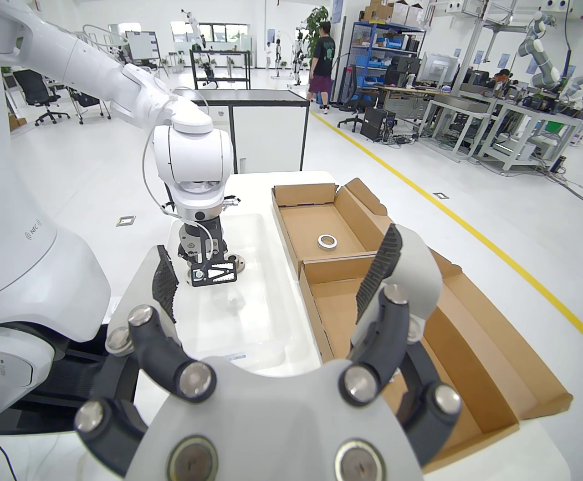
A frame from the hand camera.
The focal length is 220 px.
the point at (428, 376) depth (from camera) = 2.7 inches.
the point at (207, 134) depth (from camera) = 11.8 inches.
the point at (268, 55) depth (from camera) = 201.6 inches.
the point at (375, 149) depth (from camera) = 128.1 inches.
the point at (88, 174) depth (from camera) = 86.1 inches.
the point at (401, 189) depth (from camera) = 91.4 inches.
